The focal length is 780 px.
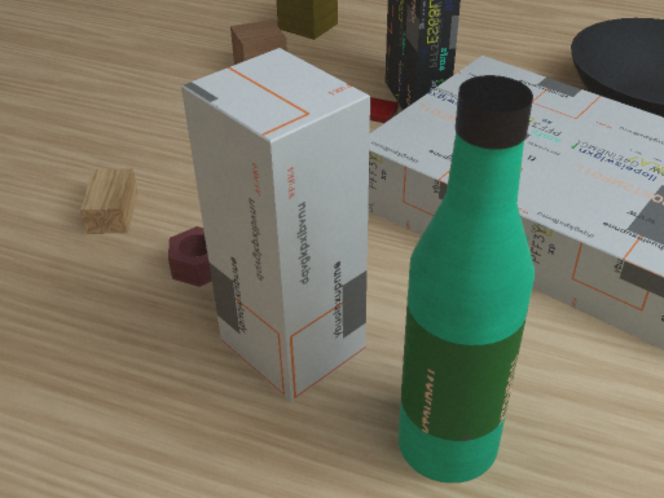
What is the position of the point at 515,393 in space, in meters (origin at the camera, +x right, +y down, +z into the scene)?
(0.116, 0.092, 0.486)

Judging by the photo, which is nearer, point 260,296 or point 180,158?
point 260,296

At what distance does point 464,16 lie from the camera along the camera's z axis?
0.92 meters

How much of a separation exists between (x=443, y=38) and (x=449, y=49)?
0.045ft

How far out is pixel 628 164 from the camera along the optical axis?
0.57 metres

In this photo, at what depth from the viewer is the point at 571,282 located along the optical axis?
53.2 centimetres

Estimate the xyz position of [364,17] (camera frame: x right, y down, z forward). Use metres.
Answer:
(0.038, -0.268, 0.912)

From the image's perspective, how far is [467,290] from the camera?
346 millimetres

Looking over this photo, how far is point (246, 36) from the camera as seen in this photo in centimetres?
77.4

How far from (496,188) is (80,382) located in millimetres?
307

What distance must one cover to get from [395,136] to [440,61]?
12.4 centimetres

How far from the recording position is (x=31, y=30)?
883mm

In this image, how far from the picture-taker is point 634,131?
2.006 feet

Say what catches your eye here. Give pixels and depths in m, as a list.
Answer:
- box [605,203]: 0.539 m
- bottle [469,292]: 0.347 m
- nut [185,264]: 0.557 m

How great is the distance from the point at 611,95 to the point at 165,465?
490 millimetres

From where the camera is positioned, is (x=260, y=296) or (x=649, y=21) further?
(x=649, y=21)

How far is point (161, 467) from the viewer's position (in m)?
0.45
